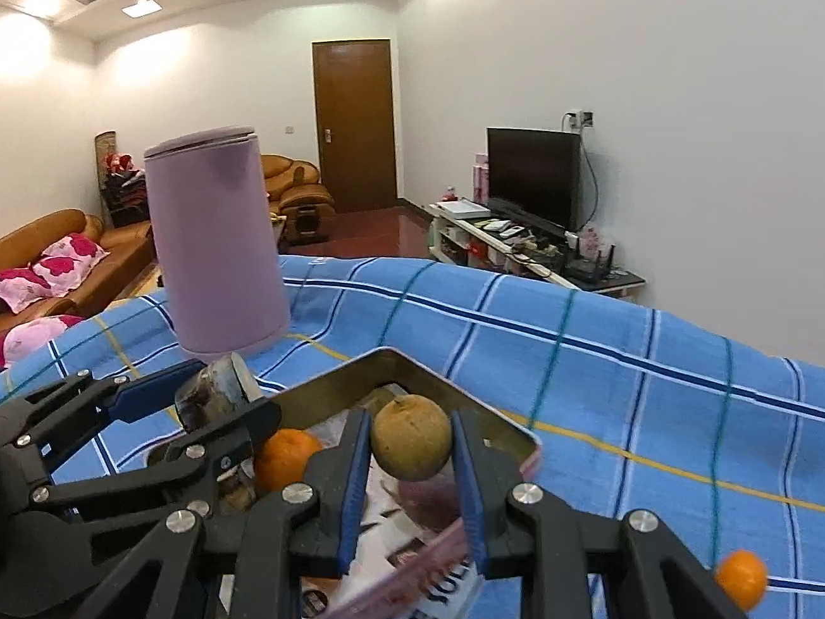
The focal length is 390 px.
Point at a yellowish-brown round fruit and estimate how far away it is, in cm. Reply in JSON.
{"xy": [411, 446], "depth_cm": 10.4}
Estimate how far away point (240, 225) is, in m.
0.34
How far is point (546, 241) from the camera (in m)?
1.62
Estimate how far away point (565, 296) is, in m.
0.33
